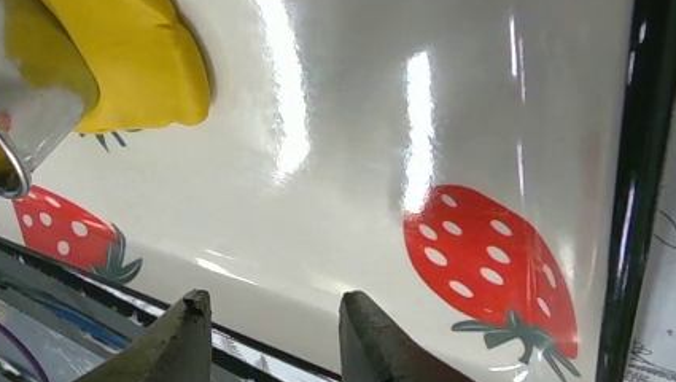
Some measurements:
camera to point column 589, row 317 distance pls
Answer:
156 millimetres
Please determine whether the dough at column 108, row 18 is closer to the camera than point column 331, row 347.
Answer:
Yes
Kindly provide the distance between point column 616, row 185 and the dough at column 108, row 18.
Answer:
108 millimetres
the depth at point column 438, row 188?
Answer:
150 millimetres
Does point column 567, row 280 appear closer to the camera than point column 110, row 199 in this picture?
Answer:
Yes
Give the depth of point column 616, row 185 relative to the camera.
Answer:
125 millimetres
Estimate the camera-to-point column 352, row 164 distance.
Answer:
158 millimetres
